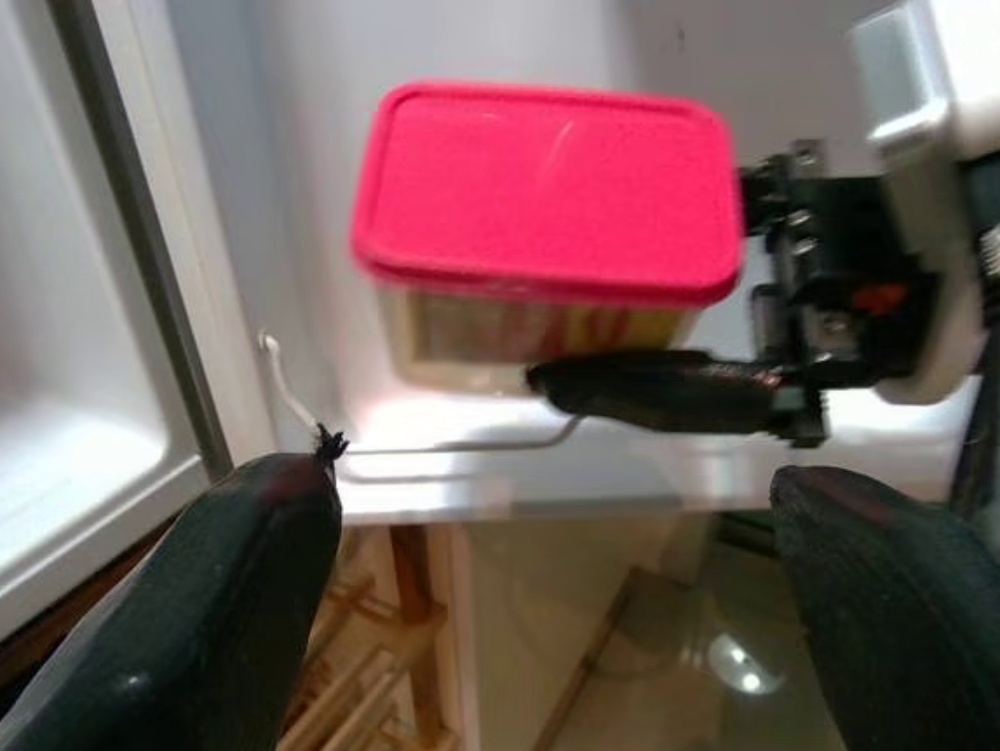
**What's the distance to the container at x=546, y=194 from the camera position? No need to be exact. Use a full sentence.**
Relative to the camera, the container at x=546, y=194 sits at a depth of 17 centimetres.

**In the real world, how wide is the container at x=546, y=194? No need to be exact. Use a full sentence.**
To grasp the container at x=546, y=194, the gripper must open about 9 centimetres.

